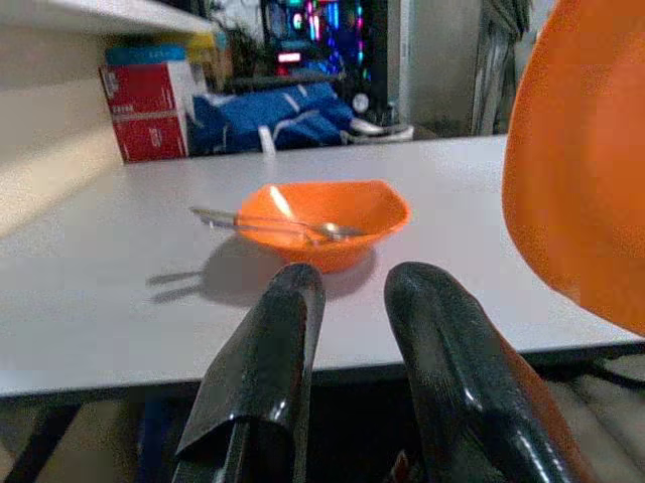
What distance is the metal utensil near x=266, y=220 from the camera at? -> Looks like 19.0 inches.
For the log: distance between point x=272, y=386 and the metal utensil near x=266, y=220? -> Around 16.9 inches.
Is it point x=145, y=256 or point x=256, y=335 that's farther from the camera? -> point x=145, y=256
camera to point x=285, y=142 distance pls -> It's 38.2 inches away.
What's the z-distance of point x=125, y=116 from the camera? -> I'd say 37.2 inches.
